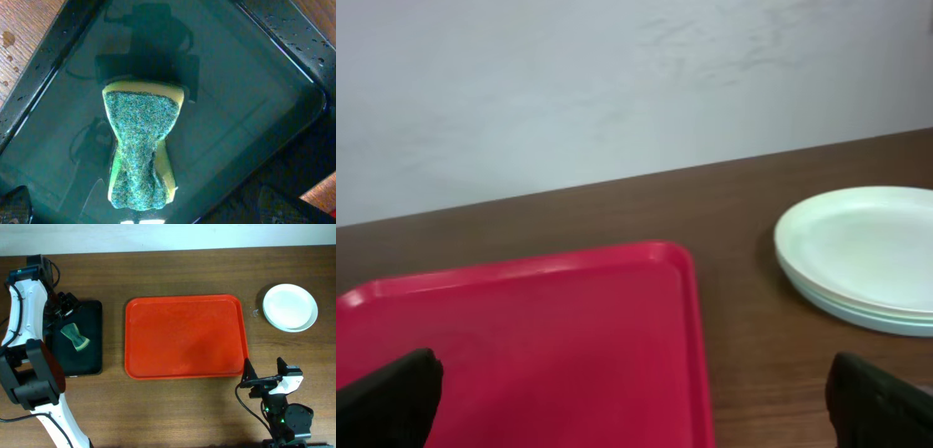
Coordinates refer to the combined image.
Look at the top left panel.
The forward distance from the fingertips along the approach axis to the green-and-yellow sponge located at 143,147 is 62 mm.
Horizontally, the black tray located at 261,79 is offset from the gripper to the right.
